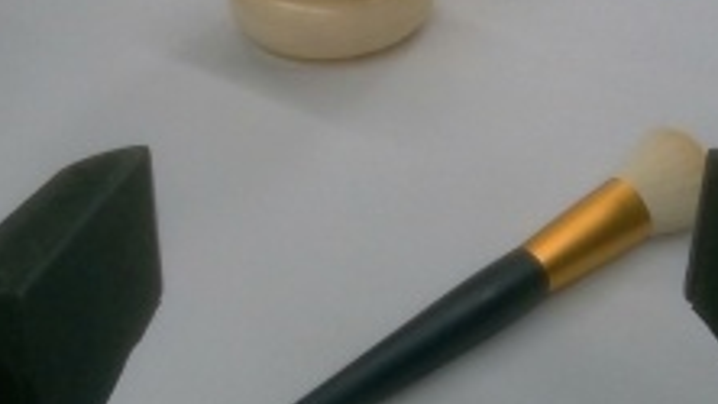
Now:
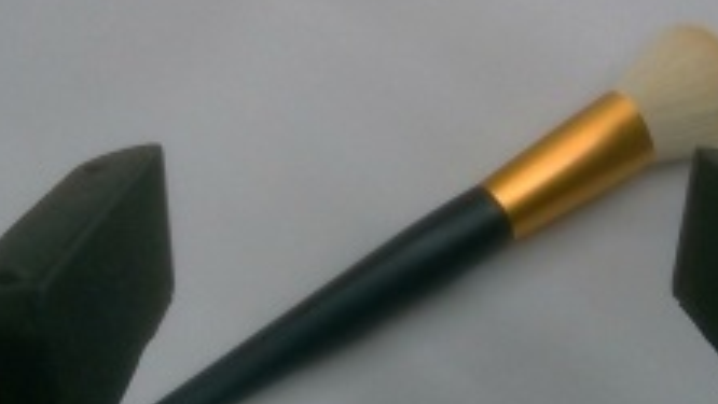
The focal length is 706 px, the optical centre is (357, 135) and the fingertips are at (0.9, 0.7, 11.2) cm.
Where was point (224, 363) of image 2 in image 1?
[322, 389]
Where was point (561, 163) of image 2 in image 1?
[581, 228]
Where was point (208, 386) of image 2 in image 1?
out of view
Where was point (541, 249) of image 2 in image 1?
[572, 300]
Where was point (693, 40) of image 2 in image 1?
[668, 136]
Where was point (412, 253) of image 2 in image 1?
[470, 300]
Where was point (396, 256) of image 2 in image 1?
[457, 303]
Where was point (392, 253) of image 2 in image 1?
[454, 300]
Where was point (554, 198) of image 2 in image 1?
[579, 258]
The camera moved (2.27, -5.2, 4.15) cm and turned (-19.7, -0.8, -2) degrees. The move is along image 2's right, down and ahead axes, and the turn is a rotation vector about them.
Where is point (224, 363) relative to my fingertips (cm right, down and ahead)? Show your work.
Same point in image 1: (322, 389)
Lens distortion: small
Corrected for the turn = (322, 389) rotated by (19.7, 0.8, 2) degrees = (330, 135)
Parallax in y = 135 - 363 = -228 px
Pixels from centre = 135 - 135 = 0 px
Depth = (focal length × move down - pixels from centre × move ahead) / parallax = (706 × (-5.2) - 0 × 4.15) / (-228) = (-3671.2 - 0) / (-228) = -3671.2 / (-228) = 16.1 cm
Right of the camera = (x - centre x) × depth / focal length = (224 - 357) × 16.1 / 706 = -3.0 cm
Down from the camera = (y - centre y) × depth / focal length = (363 - 135) × 16.1 / 706 = 5.2 cm
From the fingertips = (right, down, depth) - fingertips = (-3.0, 5.2, 16.1) - (0.9, 0.7, 11.2) = (-3.9, 4.5, 4.9) cm
Between the fingers? no
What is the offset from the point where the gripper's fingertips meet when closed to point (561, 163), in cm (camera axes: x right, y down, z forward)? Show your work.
Same point in image 1: (581, 228)
Lens distortion: small
Corrected for the turn = (581, 228) rotated by (19.7, 0.8, 2) degrees = (596, -9)
Parallax in y = -9 - 163 = -172 px
Pixels from centre = -9 - 135 = -144 px
Depth = (focal length × move down - pixels from centre × move ahead) / parallax = (706 × (-5.2) - (-144) × 4.15) / (-172) = (-3671.2 - (-597.6)) / (-172) = -3073.6 / (-172) = 17.9 cm
Right of the camera = (x - centre x) × depth / focal length = (561 - 357) × 17.9 / 706 = 5.2 cm
Down from the camera = (y - centre y) × depth / focal length = (163 - 135) × 17.9 / 706 = 0.7 cm
From the fingertips = (right, down, depth) - fingertips = (5.2, 0.7, 17.9) - (0.9, 0.7, 11.2) = (4.3, 0.0, 6.7) cm
Between the fingers? no
